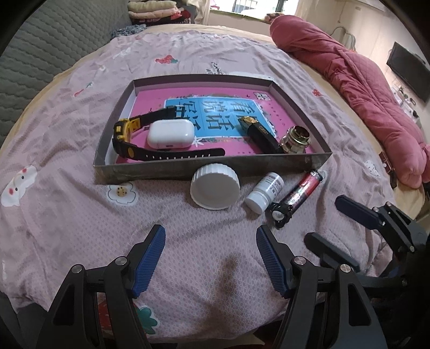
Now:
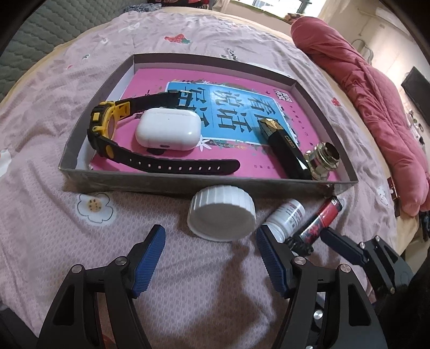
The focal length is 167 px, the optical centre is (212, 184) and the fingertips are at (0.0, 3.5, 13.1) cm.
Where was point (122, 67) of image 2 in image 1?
[126, 91]
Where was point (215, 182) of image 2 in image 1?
[206, 162]
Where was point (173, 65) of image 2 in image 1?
[167, 85]
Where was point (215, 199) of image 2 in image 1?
[206, 172]
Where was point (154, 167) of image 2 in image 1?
[163, 158]
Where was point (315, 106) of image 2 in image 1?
[290, 100]
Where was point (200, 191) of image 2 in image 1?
[196, 170]
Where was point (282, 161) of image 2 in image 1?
[260, 147]
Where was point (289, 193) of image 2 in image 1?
[268, 169]
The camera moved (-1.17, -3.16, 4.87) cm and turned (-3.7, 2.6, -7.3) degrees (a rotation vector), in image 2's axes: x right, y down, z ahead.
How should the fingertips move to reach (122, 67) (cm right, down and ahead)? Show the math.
Same point in image 1: (126, 91)
Lens distortion: too large to triangulate
Estimated depth ≈ 16.7 cm
Right of the camera ≈ -12.7 cm
Down from the camera ≈ -16.7 cm
Offset = (right, down, depth) - fingertips = (-12.7, -16.7, 16.7) - (0.0, 3.5, 13.1) = (-12.7, -20.2, 3.6) cm
Would closing now pinch that exact spot? no
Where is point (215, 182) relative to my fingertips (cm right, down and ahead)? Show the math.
Same point in image 1: (206, 162)
Lens distortion: small
Corrected for the turn = (206, 162) rotated by (3.7, -2.6, 7.3) degrees = (202, 150)
Disparity in y = 150 - 182 = -32 px
Pixels from centre = 150 - 184 = -34 px
Depth = (focal length · move down - pixels from centre · move ahead) / disparity = (167 · (-3.16) - (-34) · 4.87) / (-32) = (-527.72 - (-165.58)) / (-32) = -362.14 / (-32) = 11.3 cm
Right of the camera = (x - centre x) · depth / focal length = (215 - 212) · 11.3 / 167 = 0.2 cm
Down from the camera = (y - centre y) · depth / focal length = (182 - 184) · 11.3 / 167 = -0.1 cm
Offset = (right, down, depth) - fingertips = (0.2, -0.1, 11.3) - (0.0, 3.5, 13.1) = (0.2, -3.6, -1.8) cm
Would closing now pinch that exact spot? no
